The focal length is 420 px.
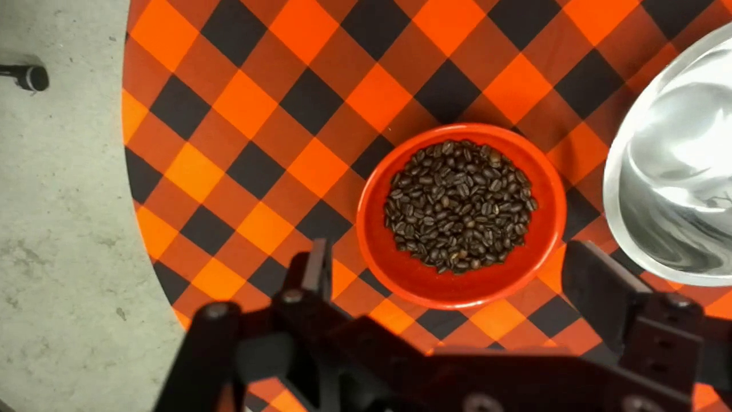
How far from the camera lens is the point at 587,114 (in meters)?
0.344

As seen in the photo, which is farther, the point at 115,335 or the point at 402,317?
the point at 115,335

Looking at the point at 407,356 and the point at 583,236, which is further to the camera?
the point at 583,236

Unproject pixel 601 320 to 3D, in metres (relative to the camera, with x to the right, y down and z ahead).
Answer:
(0.076, 0.037, 0.136)

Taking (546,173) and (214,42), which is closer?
(546,173)

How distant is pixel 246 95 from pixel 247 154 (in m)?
0.051

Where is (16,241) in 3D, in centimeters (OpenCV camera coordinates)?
(-104.5, 10.1, 125.4)

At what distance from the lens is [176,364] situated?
9.0 centimetres

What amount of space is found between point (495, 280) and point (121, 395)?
1672 mm

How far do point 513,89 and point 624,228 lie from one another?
0.439ft

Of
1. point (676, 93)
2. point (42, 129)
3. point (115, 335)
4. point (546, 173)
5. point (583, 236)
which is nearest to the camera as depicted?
point (546, 173)

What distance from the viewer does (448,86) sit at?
339mm

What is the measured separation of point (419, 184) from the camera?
351 millimetres

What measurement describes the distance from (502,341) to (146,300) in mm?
1241

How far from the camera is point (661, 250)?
1.083 feet

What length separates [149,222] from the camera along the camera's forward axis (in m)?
0.399

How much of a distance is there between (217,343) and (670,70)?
0.971 feet

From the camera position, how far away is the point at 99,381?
1503 mm

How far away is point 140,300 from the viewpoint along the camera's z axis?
1342mm

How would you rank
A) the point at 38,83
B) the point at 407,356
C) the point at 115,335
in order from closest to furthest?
the point at 407,356, the point at 38,83, the point at 115,335

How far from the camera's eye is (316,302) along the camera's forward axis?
114 mm

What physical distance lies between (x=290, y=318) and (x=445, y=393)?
47 millimetres

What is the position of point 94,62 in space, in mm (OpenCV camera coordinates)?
(-669, -358, 1032)
